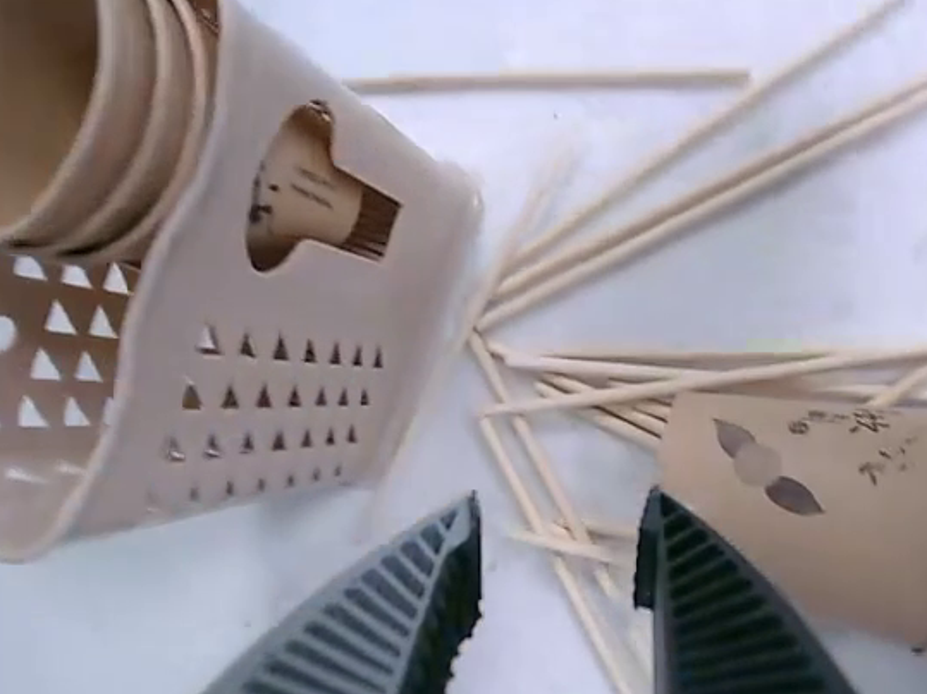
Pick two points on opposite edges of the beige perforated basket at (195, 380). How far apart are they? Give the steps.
True size ~ 14.5 cm
Edge pixels: (55, 544), (356, 98)
Size in the image = sqrt((356 - 55)**2 + (544 - 98)**2) = 538 px
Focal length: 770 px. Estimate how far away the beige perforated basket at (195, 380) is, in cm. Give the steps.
Distance = focal length * true size / size in the image = 770 * 14.5 / 538 = 20.8 cm
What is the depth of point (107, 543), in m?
0.385
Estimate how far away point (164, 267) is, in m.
0.185
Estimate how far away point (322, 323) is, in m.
0.253
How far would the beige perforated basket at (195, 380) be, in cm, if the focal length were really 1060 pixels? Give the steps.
Distance = focal length * true size / size in the image = 1060 * 14.5 / 538 = 28.6 cm
